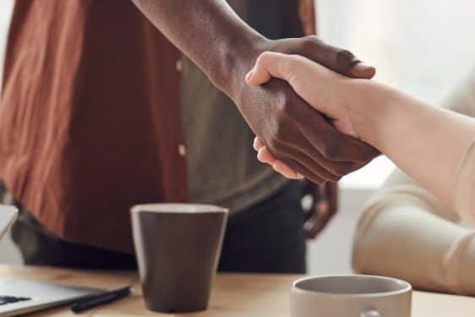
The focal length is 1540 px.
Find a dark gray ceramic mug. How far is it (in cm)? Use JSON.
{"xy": [177, 253], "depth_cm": 145.0}
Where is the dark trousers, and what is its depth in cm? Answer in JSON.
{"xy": [239, 250], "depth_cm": 177.1}
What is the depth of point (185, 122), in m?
1.762
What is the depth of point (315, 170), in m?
1.455
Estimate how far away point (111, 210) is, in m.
1.687
